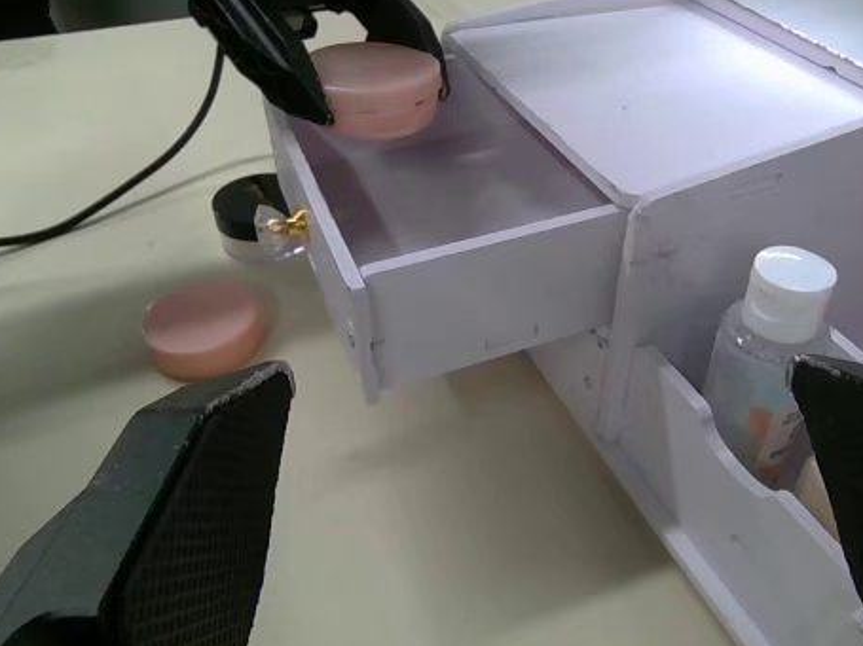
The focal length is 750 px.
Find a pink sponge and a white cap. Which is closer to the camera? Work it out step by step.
Pink sponge: pixel (203, 330), depth ≈ 33.4 cm
White cap: pixel (789, 288), depth ≈ 20.1 cm
Compare the depths: 20.1 < 33.4
Closer to the camera: white cap
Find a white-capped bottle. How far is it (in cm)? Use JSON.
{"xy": [772, 326], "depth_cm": 20.9}
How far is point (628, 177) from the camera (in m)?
0.226
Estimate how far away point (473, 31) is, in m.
0.326
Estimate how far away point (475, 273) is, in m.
0.216
